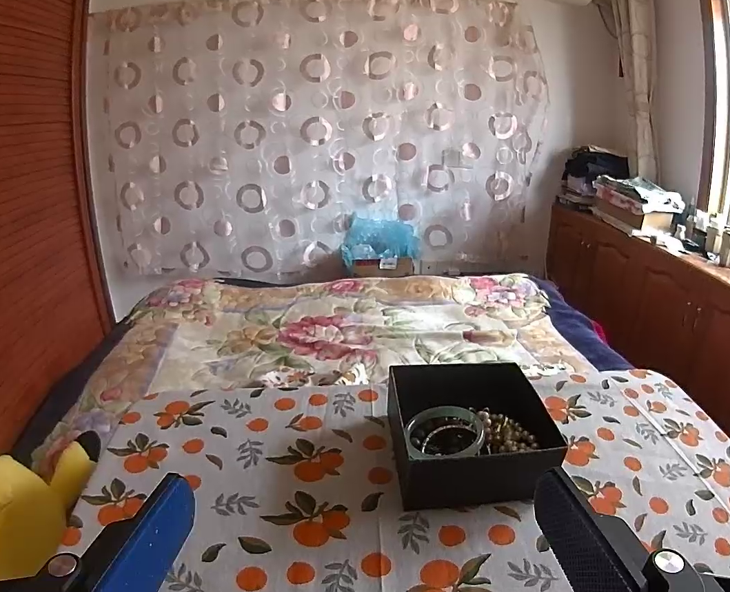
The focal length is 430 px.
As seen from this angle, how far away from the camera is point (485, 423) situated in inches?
13.66

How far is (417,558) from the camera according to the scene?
0.832ft

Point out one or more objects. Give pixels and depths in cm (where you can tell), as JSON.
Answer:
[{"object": "floral quilt", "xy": [339, 328], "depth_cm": 123.1}, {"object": "orange-print cloth", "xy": [332, 576], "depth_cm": 24.0}, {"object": "pale green bangle", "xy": [447, 431]}]

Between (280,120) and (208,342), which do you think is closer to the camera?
(208,342)

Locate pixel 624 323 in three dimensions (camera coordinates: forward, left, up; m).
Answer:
(1.633, -1.154, -0.085)

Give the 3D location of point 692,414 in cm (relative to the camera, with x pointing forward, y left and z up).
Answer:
(39.5, -40.7, -12.9)

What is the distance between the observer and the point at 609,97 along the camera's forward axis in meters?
1.979

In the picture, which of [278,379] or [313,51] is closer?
[278,379]

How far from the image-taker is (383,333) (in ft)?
3.961

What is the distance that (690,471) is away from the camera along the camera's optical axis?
1.009ft

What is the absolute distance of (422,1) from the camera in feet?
5.735

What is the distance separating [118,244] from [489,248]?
78.60 inches

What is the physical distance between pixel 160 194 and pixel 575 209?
2145 millimetres

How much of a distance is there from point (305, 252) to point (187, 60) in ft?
3.929

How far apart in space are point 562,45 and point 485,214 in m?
1.114

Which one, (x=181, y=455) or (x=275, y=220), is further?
(x=275, y=220)

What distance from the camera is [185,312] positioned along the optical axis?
4.121 feet

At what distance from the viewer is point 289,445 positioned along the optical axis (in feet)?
1.205
